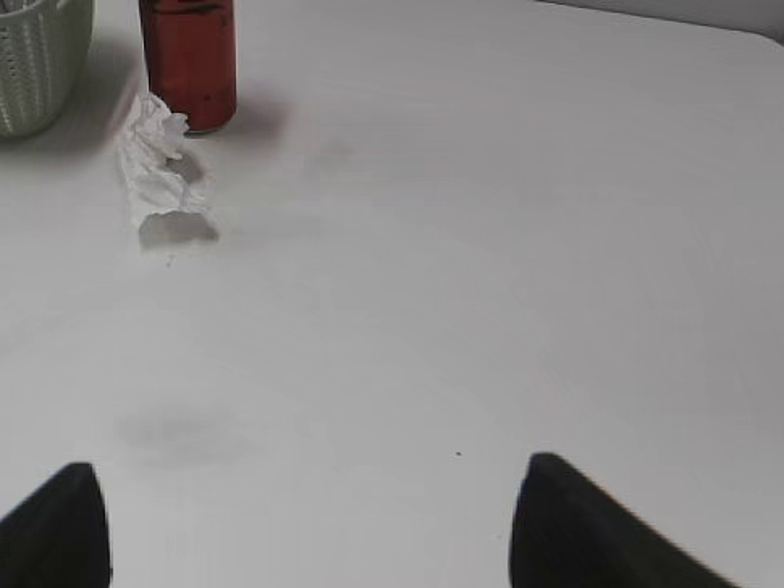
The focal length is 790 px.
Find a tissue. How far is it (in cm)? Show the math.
Location: (152, 133)
Opposite edges: (121, 166), (182, 151)
Size in the image = sqrt((182 - 121)**2 + (166 - 151)**2) = 63 px
True size ~ 3.7 cm
Depth = focal length * true size / size in the image = 790 * 3.7 / 63 = 46.4 cm
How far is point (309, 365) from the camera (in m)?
0.41
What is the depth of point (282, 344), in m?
0.42
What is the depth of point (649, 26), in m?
0.62
